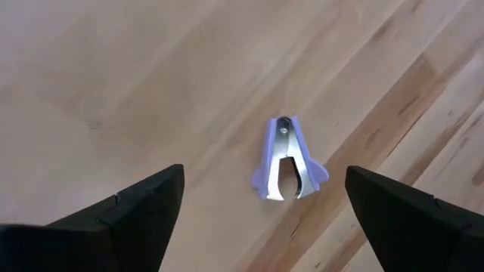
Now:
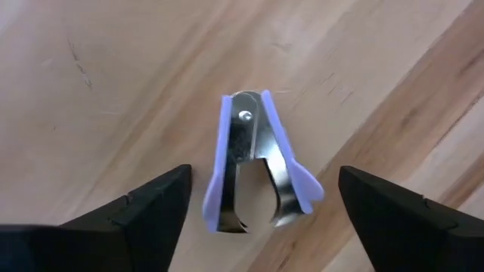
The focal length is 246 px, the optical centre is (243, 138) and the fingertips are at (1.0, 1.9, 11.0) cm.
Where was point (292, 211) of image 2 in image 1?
[307, 189]
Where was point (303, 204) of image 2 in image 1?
[314, 184]
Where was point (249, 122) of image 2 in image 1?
[284, 135]
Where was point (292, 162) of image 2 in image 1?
[308, 159]
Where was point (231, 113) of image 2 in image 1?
[276, 129]
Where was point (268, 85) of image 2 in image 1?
[293, 112]
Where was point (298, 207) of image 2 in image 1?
[311, 186]
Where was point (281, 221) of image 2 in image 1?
[301, 194]
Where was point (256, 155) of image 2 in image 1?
[287, 154]
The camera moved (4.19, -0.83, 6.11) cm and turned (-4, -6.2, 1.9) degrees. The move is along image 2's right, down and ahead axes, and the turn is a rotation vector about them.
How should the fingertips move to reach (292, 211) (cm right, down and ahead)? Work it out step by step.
Same point in image 1: (307, 189)
Lens distortion: small
With the camera's turn undone = (307, 189) rotated by (4, 6.2, -1.9) degrees = (337, 170)
Parallax in x = 337 - 292 = 45 px
Pixels from centre = 337 - 243 = 94 px
Depth = (focal length × move right - pixels from centre × move ahead) / parallax = (246 × 4.19 - 94 × 6.11) / 45 = (1030.74 - 574.34) / 45 = 456.4 / 45 = 10.1 cm
Right of the camera = (x - centre x) × depth / focal length = (292 - 243) × 10.1 / 246 = 2.0 cm
Down from the camera = (y - centre y) × depth / focal length = (211 - 138) × 10.1 / 246 = 3.0 cm
Offset = (right, down, depth) - fingertips = (2.0, 3.0, 10.1) - (1.0, 1.9, 11.0) = (1.0, 1.1, -0.9) cm
Would closing now pinch that exact spot? yes
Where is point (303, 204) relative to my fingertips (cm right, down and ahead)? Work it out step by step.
Same point in image 1: (314, 184)
Lens distortion: small
With the camera's turn undone = (314, 184) rotated by (4, 6.2, -1.9) degrees = (344, 165)
Parallax in x = 344 - 303 = 41 px
Pixels from centre = 344 - 243 = 101 px
Depth = (focal length × move right - pixels from centre × move ahead) / parallax = (246 × 4.19 - 101 × 6.11) / 41 = (1030.74 - 617.11) / 41 = 413.63 / 41 = 10.1 cm
Right of the camera = (x - centre x) × depth / focal length = (303 - 243) × 10.1 / 246 = 2.5 cm
Down from the camera = (y - centre y) × depth / focal length = (204 - 138) × 10.1 / 246 = 2.7 cm
Offset = (right, down, depth) - fingertips = (2.5, 2.7, 10.1) - (1.0, 1.9, 11.0) = (1.5, 0.8, -0.9) cm
Would closing now pinch that exact spot? yes
